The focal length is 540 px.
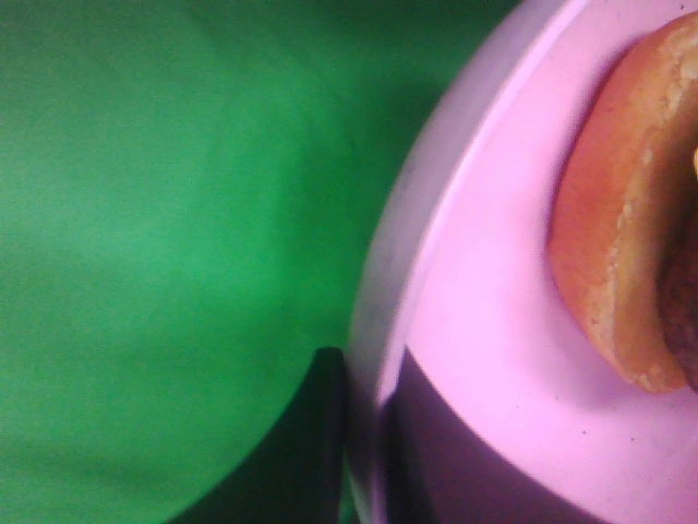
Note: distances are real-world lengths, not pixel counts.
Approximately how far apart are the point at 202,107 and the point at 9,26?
0.061m

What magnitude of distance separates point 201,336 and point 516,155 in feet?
0.464

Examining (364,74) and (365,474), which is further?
(364,74)

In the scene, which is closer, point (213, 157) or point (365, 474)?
point (365, 474)

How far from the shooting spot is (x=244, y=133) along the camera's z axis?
20.7 centimetres

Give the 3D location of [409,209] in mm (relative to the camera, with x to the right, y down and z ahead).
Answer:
(10, -6, 91)

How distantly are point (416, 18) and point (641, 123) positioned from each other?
0.138 meters

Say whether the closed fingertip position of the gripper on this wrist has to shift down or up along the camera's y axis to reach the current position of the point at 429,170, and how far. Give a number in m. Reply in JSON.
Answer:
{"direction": "up", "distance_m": 0.043}

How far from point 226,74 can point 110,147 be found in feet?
0.158

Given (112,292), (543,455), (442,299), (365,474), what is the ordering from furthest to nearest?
1. (112,292)
2. (543,455)
3. (442,299)
4. (365,474)

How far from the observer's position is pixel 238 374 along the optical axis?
0.747 ft

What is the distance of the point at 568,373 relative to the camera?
158 millimetres

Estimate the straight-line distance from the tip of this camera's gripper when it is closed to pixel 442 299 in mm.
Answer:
28

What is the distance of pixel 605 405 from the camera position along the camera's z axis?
0.544 ft

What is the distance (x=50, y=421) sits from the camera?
0.616ft

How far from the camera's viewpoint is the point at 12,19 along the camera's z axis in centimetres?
16.0

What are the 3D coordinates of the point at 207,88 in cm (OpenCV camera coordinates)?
(-5.1, -5.5, 19.6)

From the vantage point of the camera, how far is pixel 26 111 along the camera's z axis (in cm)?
16.7

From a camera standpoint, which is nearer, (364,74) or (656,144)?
(656,144)

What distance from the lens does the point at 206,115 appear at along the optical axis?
19.8 centimetres

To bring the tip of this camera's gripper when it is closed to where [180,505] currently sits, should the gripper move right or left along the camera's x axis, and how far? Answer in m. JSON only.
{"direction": "left", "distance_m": 0.019}

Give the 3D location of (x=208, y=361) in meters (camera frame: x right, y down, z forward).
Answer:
(-0.056, 0.048, 0.219)

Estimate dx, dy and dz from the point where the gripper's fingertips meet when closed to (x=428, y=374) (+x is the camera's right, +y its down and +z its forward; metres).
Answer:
(0.018, -0.001, 0.005)

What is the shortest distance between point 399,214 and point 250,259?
5.36 inches

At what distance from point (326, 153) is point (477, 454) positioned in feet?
0.552

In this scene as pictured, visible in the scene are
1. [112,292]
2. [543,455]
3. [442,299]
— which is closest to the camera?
[442,299]

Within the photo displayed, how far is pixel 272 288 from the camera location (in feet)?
0.751
